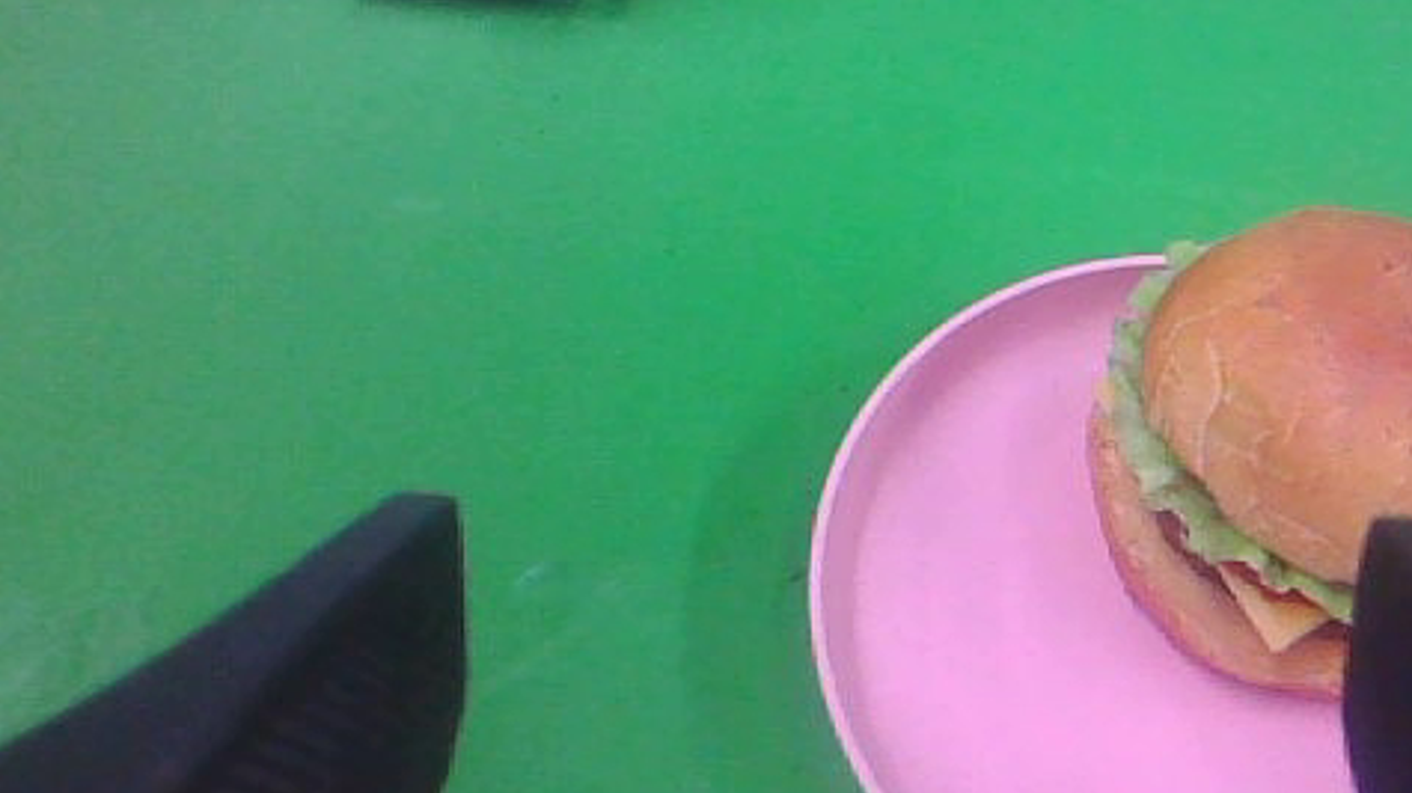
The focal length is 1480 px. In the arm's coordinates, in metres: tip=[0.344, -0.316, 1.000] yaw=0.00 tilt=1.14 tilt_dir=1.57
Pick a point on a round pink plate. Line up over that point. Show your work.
Round pink plate: pixel (985, 693)
Going straight down, the gripper lands: below the picture
Error right in the picture ≈ 0.020 m
Error up in the picture ≈ 0.112 m
Picture right, in the arm's axes = (cos(yaw), sin(yaw)) = (cos(0.00), sin(0.00)) = (1.000, 0.000)
Picture up, in the arm's axes = (-sin(yaw), cos(yaw)) = (0.000, 1.000)
Move = error right · picture right + error up · picture up = 0.020 · (1.000, 0.000) + 0.112 · (0.000, 1.000) = (0.020, 0.112) m
Target = tip + move = (0.344, -0.316) + (0.020, 0.112) = (0.364, -0.204) m
Length of the move = √(0.020² + 0.112²) = 0.114 m
Lined up to begin with (within 0.02 m)? 0.114 ≥ 0.02, so no
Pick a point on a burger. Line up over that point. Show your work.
Burger: pixel (1351, 435)
Going straight down, the gripper lands: below the picture
Error right in the picture ≈ 0.093 m
Error up in the picture ≈ 0.123 m
Picture right, in the arm's axes = (cos(yaw), sin(yaw)) = (cos(0.00), sin(0.00)) = (1.000, 0.000)
Picture up, in the arm's axes = (-sin(yaw), cos(yaw)) = (0.000, 1.000)
Move = error right · picture right + error up · picture up = 0.093 · (1.000, 0.000) + 0.123 · (0.000, 1.000) = (0.093, 0.123) m
Target = tip + move = (0.344, -0.316) + (0.093, 0.123) = (0.437, -0.193) m
Length of the move = √(0.093² + 0.123²) = 0.154 m
Lined up to begin with (within 0.02 m)? 0.154 ≥ 0.02, so no
